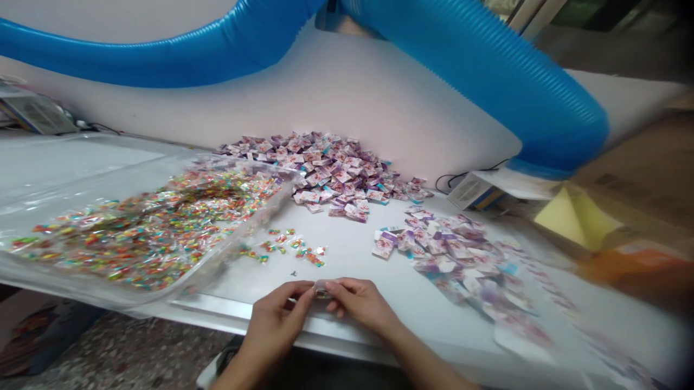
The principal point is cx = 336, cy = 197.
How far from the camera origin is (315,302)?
0.292 m

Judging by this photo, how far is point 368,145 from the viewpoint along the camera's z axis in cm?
73.3

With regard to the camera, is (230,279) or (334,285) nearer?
(334,285)

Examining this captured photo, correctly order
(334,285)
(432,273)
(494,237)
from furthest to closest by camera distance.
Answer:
1. (494,237)
2. (432,273)
3. (334,285)

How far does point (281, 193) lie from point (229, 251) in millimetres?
213

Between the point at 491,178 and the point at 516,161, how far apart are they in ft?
0.303

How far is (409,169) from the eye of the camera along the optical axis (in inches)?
31.50

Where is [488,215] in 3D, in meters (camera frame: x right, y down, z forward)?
(0.612, 0.098, 0.694)

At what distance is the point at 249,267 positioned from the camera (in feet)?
1.154

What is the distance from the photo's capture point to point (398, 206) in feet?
2.092

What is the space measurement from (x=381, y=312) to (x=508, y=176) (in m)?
0.661

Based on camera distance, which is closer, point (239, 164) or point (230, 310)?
point (230, 310)

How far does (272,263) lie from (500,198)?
33.80 inches

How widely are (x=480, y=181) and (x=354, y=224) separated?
1.780 ft

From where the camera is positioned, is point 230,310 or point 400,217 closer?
point 230,310

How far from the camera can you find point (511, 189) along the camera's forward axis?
0.543 metres

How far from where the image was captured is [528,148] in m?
0.501

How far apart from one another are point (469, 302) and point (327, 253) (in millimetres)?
313

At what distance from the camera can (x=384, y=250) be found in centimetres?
42.7

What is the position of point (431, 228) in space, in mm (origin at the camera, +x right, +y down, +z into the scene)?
(284, 124, 517)

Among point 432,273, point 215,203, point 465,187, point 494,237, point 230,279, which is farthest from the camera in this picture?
point 465,187

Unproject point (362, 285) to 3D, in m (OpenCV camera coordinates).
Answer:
(0.041, 0.188, 0.278)

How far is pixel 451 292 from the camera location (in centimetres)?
35.5
